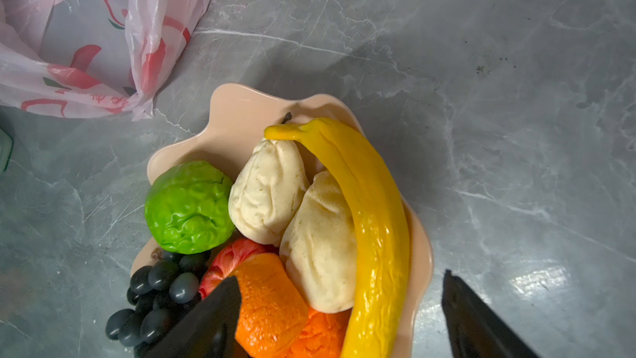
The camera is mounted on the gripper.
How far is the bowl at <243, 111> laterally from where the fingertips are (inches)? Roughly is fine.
left 3 in
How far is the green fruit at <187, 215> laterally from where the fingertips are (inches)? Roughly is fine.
left 4 in
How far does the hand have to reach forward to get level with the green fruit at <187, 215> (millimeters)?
84 mm
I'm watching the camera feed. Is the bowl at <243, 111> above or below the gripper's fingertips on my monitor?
above
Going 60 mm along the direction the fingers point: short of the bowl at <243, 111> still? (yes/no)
yes
